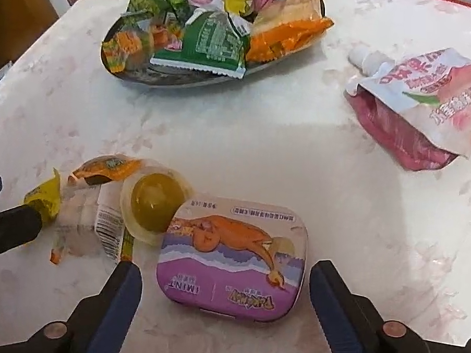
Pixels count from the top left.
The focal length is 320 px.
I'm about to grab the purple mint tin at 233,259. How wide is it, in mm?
About 57 mm.

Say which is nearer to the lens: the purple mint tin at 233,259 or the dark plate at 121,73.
The purple mint tin is in front.

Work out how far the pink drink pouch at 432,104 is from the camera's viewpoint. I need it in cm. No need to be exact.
Roughly 12 cm.

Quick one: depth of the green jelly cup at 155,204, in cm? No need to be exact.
The camera is 15 cm from the green jelly cup at 155,204.

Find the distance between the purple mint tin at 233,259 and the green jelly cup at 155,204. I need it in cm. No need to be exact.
Around 5 cm, point to point.

